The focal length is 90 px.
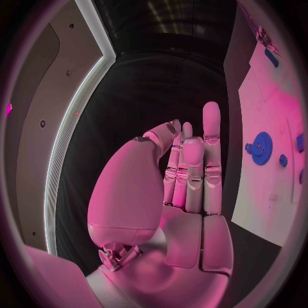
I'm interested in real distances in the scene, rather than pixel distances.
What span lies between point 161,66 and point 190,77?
12.78 inches

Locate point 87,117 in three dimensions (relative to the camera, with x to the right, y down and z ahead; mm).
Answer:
(-861, -372, 866)

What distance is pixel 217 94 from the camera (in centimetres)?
56.1

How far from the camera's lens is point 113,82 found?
34.73 inches

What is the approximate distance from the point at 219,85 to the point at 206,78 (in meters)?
0.135

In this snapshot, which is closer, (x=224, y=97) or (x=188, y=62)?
(x=224, y=97)

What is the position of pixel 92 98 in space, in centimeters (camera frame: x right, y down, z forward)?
(-86.5, -62.1, 93.1)

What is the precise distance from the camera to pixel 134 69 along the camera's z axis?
839 mm

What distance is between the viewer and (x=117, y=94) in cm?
80.6

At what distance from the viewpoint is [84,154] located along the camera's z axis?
74.6cm

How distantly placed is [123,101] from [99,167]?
53.4 centimetres

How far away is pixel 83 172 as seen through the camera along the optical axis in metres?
0.703

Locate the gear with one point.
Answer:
(261, 147)

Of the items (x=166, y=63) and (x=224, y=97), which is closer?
(x=224, y=97)

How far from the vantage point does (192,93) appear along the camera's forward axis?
24.09 inches

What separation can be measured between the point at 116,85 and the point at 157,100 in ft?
1.910

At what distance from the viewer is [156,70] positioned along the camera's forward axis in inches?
29.69
